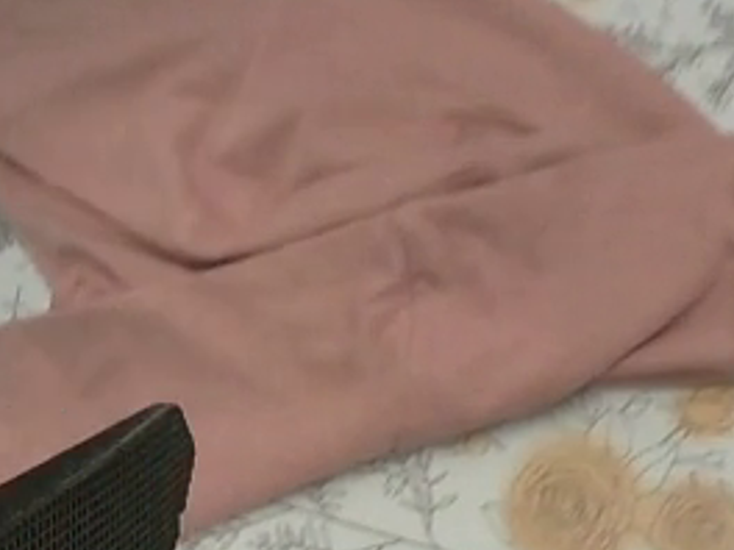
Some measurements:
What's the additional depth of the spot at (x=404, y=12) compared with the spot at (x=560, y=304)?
Roughly 6.3 centimeters
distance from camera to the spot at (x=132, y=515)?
Roughly 12.9 centimeters
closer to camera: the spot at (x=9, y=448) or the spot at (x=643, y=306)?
The spot at (x=643, y=306)
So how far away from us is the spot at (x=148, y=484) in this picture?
Roughly 13.6 centimeters
